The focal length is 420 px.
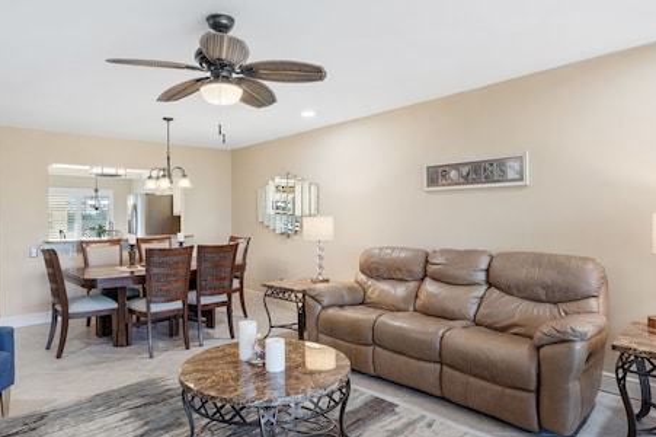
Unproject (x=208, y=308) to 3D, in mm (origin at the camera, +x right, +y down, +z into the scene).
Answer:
(-1303, 970, 4521)

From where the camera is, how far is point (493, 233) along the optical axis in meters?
3.76

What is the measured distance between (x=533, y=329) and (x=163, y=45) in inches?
123

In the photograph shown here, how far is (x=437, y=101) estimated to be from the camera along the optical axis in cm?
414

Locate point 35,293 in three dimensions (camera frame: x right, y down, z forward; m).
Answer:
(-3.64, 0.93, 5.04)

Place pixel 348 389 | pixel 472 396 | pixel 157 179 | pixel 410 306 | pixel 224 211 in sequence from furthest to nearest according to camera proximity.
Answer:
pixel 224 211
pixel 157 179
pixel 410 306
pixel 472 396
pixel 348 389

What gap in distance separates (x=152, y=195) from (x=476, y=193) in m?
5.03

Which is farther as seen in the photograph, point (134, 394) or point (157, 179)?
point (157, 179)

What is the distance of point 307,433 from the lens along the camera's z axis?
2.44 m

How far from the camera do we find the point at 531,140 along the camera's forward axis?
3.54 m

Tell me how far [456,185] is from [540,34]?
152 centimetres

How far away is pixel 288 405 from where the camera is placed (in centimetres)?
188

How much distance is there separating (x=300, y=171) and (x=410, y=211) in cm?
180

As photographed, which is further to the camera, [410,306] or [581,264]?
[410,306]

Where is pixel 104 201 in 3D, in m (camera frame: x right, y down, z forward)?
(-3.80, -0.28, 6.92)

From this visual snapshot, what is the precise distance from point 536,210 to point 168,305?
3383 mm

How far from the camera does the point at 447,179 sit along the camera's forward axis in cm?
406

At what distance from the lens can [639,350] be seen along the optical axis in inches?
90.0

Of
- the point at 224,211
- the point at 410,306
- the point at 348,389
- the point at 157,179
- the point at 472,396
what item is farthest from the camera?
the point at 224,211

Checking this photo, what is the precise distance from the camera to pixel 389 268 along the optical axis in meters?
4.00

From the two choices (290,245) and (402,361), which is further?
(290,245)

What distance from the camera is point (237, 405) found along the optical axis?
1.85m

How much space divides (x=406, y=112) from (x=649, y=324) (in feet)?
8.80
